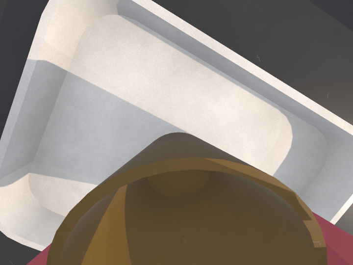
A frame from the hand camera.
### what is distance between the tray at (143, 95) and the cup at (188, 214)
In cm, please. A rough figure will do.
9 centimeters

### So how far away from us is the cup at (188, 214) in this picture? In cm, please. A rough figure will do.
11 centimeters

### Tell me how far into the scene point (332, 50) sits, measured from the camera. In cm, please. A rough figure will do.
11 centimeters

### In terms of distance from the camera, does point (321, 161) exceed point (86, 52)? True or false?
True

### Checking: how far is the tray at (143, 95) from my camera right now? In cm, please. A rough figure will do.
11 centimeters

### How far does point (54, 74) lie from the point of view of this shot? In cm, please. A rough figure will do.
10 centimeters

